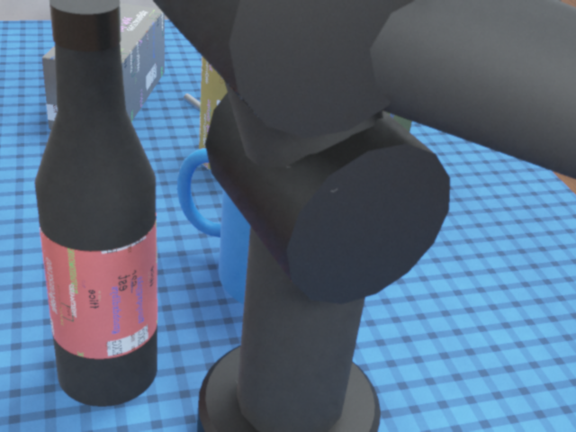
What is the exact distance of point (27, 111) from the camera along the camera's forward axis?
713mm

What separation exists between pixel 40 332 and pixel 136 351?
0.092 m

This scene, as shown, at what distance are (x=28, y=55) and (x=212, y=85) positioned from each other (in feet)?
1.026

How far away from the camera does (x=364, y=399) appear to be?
16.27 inches

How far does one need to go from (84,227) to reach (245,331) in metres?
0.094

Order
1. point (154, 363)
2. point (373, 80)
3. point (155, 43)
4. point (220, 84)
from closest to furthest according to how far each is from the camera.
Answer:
point (373, 80)
point (154, 363)
point (220, 84)
point (155, 43)

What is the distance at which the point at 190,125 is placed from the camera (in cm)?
72.0

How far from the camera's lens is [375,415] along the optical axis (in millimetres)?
406

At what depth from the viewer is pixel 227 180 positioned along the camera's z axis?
0.327m

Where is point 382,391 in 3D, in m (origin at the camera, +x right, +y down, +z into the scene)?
(0.059, 0.110, 0.466)

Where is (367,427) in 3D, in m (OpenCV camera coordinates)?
(0.043, 0.113, 0.398)

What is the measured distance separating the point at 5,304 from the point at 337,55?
1.132 feet

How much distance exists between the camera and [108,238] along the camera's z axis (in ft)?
1.207

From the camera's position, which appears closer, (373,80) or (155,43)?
(373,80)

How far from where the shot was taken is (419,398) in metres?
0.464

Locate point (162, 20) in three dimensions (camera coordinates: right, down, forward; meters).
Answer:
(-0.129, -0.201, 0.767)

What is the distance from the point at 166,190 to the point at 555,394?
0.340 meters

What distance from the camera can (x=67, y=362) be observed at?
422 millimetres

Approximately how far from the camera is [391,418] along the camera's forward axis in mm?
448

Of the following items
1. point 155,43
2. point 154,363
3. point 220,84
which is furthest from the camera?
point 155,43

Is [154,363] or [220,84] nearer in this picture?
[154,363]

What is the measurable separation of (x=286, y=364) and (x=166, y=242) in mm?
238

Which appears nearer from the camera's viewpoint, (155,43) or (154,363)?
(154,363)
